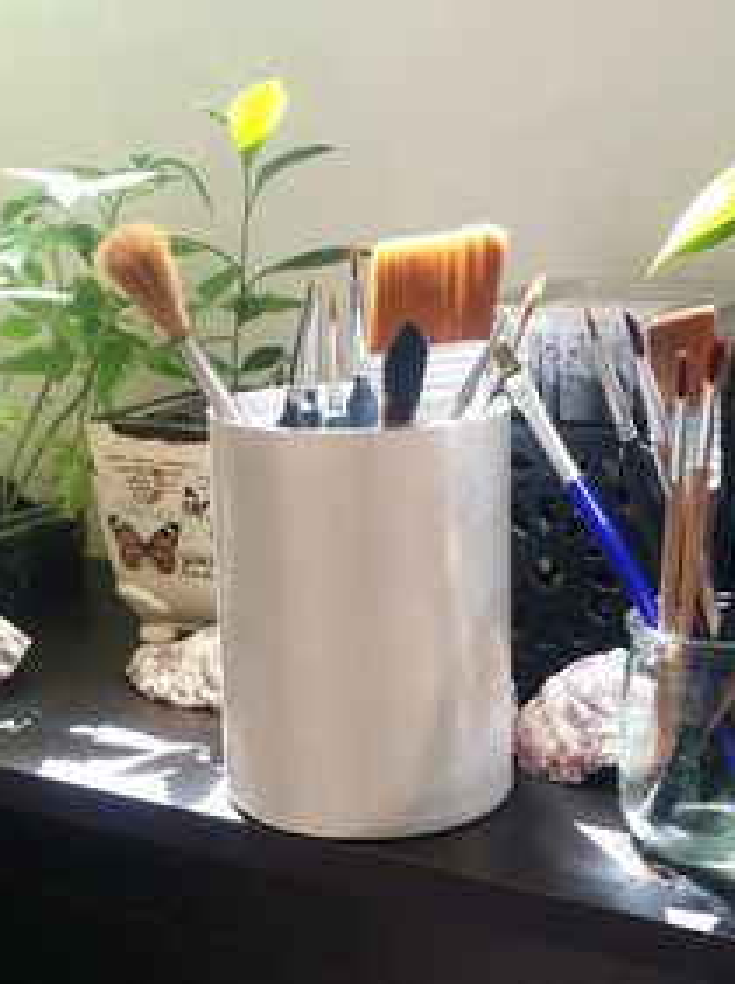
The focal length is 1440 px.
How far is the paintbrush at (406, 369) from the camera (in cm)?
53.5
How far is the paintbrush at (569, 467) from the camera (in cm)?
56.4
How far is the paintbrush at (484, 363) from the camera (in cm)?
56.4
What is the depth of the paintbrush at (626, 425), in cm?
56.1
